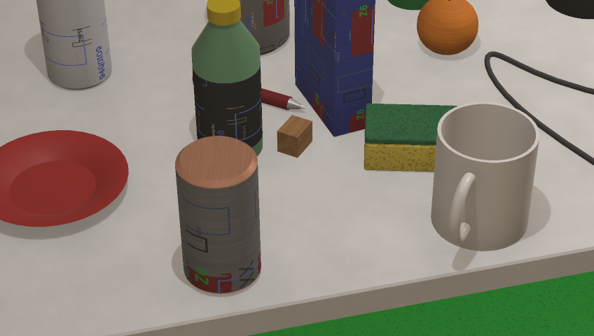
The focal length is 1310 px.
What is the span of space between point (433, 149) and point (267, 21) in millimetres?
252

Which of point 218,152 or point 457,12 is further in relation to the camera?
point 457,12

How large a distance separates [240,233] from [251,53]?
0.194 metres

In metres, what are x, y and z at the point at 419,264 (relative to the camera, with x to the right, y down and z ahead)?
(0.105, 0.083, 1.125)

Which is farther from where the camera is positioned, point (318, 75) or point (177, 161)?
point (318, 75)

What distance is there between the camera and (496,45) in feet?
4.567

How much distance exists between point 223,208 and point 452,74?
15.92 inches

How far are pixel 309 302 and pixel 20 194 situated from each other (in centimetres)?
29.6

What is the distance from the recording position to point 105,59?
1329mm

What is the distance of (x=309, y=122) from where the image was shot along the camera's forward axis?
124.6 cm

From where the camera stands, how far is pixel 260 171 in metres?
1.227

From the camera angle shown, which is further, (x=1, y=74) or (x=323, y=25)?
(x=1, y=74)

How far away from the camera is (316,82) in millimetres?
1273

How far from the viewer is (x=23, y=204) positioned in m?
1.185

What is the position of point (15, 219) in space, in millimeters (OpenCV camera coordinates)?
(-248, 45, 1152)

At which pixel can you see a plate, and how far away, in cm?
[59,177], 121.5 cm

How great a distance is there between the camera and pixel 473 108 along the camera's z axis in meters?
1.143

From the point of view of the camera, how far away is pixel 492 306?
2088 mm
